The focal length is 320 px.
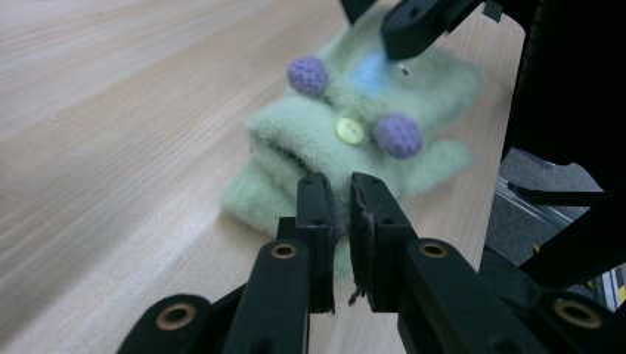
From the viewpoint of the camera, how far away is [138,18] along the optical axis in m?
0.179

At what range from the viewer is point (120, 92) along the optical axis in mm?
147

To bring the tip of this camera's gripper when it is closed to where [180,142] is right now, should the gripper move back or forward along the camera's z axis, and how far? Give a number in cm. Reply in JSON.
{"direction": "forward", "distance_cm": 2.8}

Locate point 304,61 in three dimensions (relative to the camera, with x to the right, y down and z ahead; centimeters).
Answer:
(-0.3, -4.1, 11.3)

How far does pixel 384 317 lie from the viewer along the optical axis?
0.407 ft

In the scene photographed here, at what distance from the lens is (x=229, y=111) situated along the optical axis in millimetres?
160

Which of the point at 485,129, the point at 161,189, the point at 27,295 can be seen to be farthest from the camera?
the point at 485,129

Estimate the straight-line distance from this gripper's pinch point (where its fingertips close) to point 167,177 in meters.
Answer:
0.071

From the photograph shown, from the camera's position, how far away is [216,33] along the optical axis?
0.193m

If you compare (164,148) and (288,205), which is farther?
(164,148)

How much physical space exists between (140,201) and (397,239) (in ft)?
0.325

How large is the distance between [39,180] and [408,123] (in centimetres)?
13.0

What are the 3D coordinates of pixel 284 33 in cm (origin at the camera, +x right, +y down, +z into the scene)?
(-1.9, -9.7, 21.4)

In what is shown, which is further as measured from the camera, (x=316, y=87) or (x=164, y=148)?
(x=164, y=148)

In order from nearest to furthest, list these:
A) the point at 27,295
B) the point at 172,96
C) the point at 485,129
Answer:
the point at 27,295 → the point at 172,96 → the point at 485,129

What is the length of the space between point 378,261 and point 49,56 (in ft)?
0.564

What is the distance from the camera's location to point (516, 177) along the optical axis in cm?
111.7

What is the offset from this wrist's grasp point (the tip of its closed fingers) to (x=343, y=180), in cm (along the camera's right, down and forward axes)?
(0.0, -0.6, -1.5)

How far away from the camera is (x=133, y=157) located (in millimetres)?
131

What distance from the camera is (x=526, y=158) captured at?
3.932 feet

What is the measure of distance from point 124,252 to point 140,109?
0.223ft

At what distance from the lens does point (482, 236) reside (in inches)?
6.48

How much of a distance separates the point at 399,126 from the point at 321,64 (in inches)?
1.45

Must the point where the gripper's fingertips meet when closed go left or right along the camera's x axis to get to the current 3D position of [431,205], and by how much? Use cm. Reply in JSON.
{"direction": "right", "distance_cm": 5.2}

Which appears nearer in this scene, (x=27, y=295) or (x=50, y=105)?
(x=27, y=295)

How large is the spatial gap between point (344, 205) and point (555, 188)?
1363mm

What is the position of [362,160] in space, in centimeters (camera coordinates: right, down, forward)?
(1.6, -0.6, 10.4)
